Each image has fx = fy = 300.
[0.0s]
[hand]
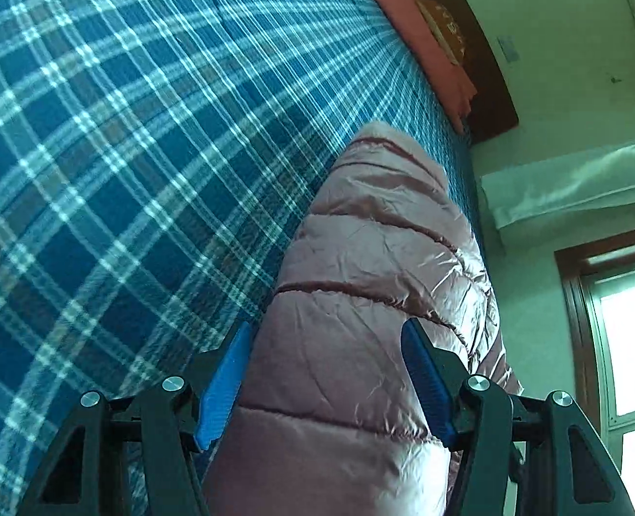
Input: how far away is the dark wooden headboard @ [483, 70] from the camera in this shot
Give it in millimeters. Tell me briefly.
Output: Roughly 1263 mm.
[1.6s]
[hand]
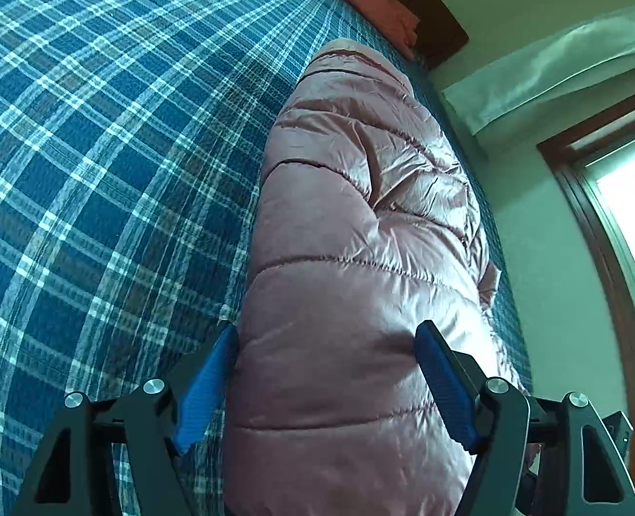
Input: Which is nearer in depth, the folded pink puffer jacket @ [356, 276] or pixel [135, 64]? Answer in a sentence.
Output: It looks like the folded pink puffer jacket @ [356, 276] is nearer.
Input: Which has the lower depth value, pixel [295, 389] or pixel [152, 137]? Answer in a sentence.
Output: Pixel [295, 389] sits closer.
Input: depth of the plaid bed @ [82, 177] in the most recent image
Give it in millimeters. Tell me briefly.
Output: Looks like 114 mm.
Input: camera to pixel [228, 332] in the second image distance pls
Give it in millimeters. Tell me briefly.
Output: Somewhere near 106 mm.
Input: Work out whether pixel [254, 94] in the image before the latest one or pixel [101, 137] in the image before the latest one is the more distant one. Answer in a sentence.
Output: I think pixel [254, 94] in the image before the latest one.
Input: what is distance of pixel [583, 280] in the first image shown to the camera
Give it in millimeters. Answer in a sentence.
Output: It's 704 mm away.
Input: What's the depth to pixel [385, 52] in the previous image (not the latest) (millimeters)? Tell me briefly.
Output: About 606 mm.
